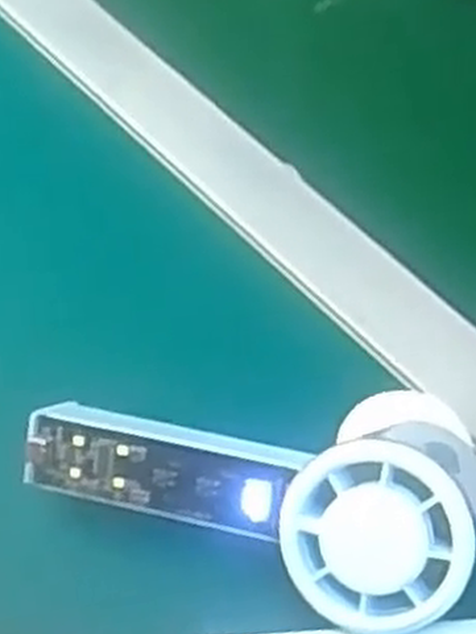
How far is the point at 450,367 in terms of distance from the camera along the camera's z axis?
16.52 inches

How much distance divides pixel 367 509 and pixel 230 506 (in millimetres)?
52

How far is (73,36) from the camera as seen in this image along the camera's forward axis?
0.547m

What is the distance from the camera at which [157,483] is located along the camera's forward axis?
1.124 feet

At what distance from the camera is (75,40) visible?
0.545 metres

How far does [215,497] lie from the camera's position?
1.101ft

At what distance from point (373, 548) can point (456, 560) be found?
24 mm

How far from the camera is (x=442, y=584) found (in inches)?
11.67

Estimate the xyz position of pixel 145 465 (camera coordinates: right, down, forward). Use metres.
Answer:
(-0.030, 0.049, 0.344)

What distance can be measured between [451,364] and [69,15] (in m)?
0.281

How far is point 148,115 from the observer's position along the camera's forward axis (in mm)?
507

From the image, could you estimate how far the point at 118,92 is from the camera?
518 millimetres

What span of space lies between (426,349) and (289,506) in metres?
0.139

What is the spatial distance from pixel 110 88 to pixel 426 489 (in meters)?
0.291

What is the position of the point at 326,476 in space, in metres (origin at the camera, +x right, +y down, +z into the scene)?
(0.026, 0.047, 0.305)

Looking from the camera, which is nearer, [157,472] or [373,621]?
[373,621]

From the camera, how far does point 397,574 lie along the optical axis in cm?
29.7

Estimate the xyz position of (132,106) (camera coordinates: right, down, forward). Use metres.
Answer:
(-0.049, -0.098, 0.511)
